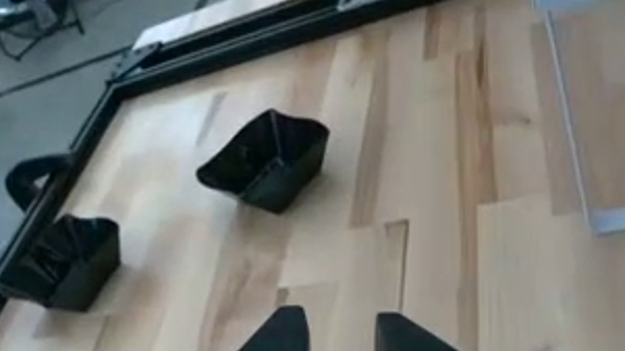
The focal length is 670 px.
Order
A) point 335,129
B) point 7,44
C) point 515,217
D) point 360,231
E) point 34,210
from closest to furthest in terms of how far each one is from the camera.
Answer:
point 515,217 → point 360,231 → point 335,129 → point 34,210 → point 7,44

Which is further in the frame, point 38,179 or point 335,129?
point 38,179

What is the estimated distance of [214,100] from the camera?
685 millimetres

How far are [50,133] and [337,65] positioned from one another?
8.896 ft

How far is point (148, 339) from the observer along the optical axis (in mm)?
459

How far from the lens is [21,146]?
307.9 centimetres

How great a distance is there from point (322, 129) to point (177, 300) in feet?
0.535

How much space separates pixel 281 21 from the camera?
739 millimetres

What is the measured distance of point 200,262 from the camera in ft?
1.638

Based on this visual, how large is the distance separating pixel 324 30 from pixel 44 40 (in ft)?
12.646

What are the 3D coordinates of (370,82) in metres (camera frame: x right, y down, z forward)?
(0.049, -0.079, 0.588)

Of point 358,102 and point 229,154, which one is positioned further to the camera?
point 358,102

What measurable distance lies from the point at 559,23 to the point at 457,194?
188 millimetres

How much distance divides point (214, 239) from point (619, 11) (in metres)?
0.348

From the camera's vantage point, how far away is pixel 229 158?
0.537m

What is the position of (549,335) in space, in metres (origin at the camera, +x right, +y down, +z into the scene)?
(0.119, 0.081, 0.339)

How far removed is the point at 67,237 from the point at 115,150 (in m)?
0.168

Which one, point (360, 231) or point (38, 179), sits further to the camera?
point (38, 179)

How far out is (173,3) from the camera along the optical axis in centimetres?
360.0

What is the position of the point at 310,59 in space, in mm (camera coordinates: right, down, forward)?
(-3, -112, 664)

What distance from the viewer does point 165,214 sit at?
566mm

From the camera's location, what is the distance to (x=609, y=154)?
0.414 meters

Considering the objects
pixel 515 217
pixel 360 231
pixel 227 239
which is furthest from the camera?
pixel 227 239
